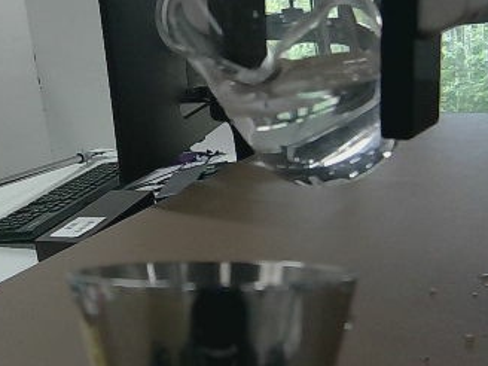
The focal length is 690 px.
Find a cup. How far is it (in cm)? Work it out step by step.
Location: (267, 6)
Endpoints: (201, 73), (378, 22)
Size in pixels = sqrt((378 - 201)**2 + (73 - 22)**2) = 184 px
Real size ~ 4.7 cm
Depth = focal length * real size / size in pixels = 690 * 4.7 / 184 = 17.6 cm
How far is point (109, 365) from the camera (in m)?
0.161
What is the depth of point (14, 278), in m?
0.756
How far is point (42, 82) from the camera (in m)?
2.405
